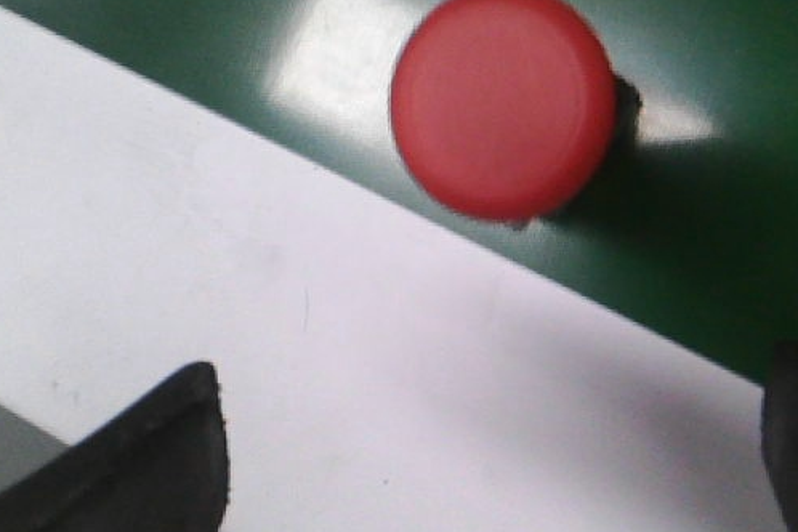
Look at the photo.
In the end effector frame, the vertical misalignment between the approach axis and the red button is 0.05 m up.
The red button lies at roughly 0.10 m from the camera.
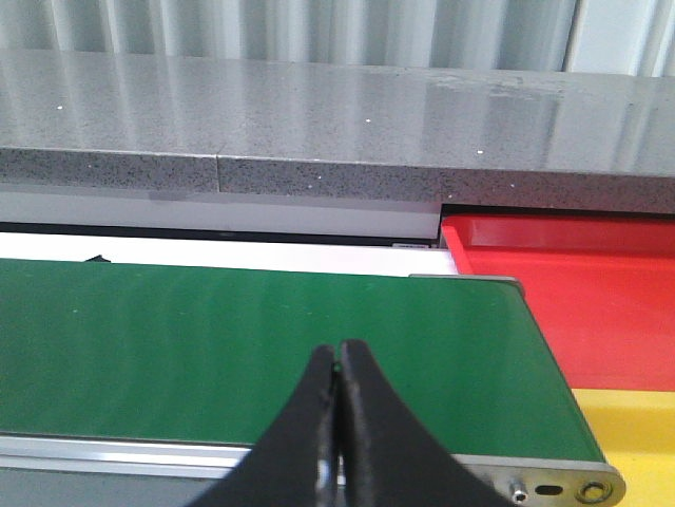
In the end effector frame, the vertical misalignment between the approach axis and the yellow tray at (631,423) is 0.14 m down.
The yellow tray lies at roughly 0.31 m from the camera.
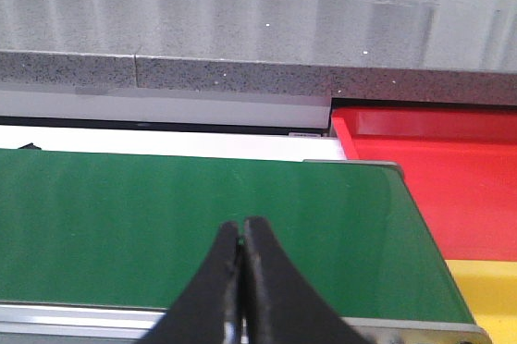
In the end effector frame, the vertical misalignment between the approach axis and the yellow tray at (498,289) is 0.14 m down.
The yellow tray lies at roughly 0.31 m from the camera.
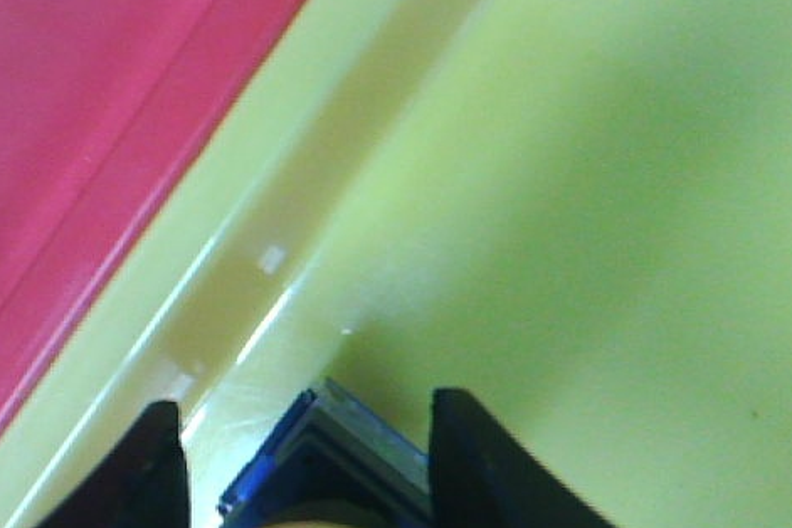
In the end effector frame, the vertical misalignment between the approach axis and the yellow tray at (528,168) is 0.02 m up.
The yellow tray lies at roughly 0.18 m from the camera.
